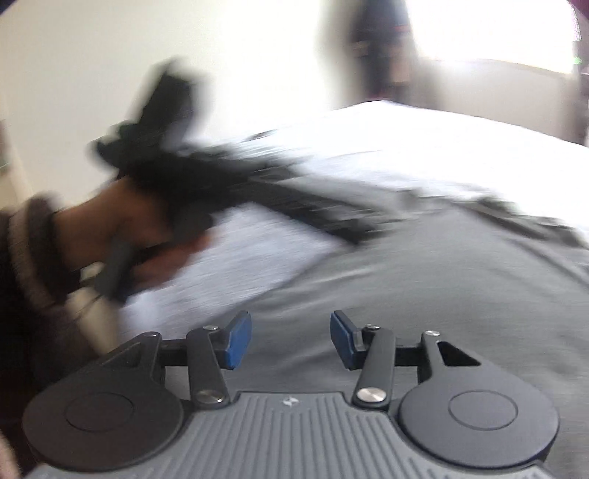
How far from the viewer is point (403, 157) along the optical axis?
23.18 inches

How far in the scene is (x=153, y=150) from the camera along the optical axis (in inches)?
6.20

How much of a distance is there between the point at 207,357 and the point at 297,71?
232.6 centimetres

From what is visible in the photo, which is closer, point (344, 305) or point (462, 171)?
point (344, 305)

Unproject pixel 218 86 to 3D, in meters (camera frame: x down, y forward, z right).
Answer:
(-1.105, 1.558, -0.484)

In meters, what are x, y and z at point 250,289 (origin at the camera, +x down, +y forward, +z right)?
(0.041, 0.284, -0.042)

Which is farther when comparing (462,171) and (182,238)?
(462,171)

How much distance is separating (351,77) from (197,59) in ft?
5.02

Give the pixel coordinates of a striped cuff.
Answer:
(29,258)

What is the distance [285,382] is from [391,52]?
2.71 m

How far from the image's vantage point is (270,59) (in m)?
1.69

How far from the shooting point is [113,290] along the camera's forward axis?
16.7 centimetres

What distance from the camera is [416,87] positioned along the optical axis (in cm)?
202.6

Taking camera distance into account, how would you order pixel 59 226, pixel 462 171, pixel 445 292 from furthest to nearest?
pixel 462 171
pixel 445 292
pixel 59 226

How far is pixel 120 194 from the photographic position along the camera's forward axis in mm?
163

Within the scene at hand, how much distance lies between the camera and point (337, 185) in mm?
481

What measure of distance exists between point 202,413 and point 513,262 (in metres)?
0.33

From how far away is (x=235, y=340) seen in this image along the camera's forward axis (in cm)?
10.2
